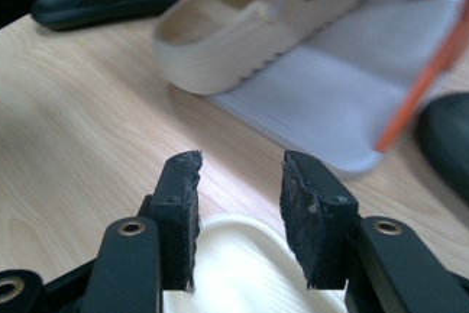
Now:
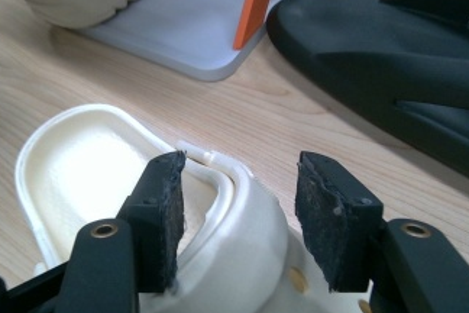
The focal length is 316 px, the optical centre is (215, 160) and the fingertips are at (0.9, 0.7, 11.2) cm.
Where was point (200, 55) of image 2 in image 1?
[331, 150]
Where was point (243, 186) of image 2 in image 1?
out of view
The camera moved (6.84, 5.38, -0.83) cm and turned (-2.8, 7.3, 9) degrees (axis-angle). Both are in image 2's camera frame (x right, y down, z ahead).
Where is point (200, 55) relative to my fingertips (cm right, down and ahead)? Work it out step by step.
Same point in image 1: (331, 150)
Lens distortion: small
Corrected for the turn = (331, 150) rotated by (2.8, -7.3, -9) degrees = (284, 121)
Parallax in x = 284 - 200 = 84 px
Pixels from centre = 284 - 215 = 69 px
Depth = (focal length * move right - pixels from centre * move ahead) / parallax = (316 * 6.84 - 69 * (-0.83)) / 84 = (2161.44 - (-57.27)) / 84 = 2218.71 / 84 = 26.4 cm
Right of the camera = (x - centre x) * depth / focal length = (200 - 215) * 26.4 / 316 = -1.3 cm
Down from the camera = (y - centre y) * depth / focal length = (55 - 160) * 26.4 / 316 = -8.8 cm
Offset = (right, down, depth) - fingertips = (-1.3, -8.8, 26.4) - (0.9, 0.7, 11.2) = (-2.2, -9.5, 15.2) cm
Would the fingertips close on that exact spot? no
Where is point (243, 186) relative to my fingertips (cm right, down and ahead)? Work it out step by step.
Same point in image 1: out of view, so can't triangulate
Depth by eye ≈ 11.4 cm
Right of the camera = (x - centre x) * depth / focal length = (243 - 215) * 11.4 / 316 = 1.0 cm
Down from the camera = (y - centre y) * depth / focal length = (186 - 160) * 11.4 / 316 = 0.9 cm
Offset = (right, down, depth) - fingertips = (1.0, 0.9, 11.4) - (0.9, 0.7, 11.2) = (0.1, 0.2, 0.2) cm
Would the fingertips close on that exact spot? yes
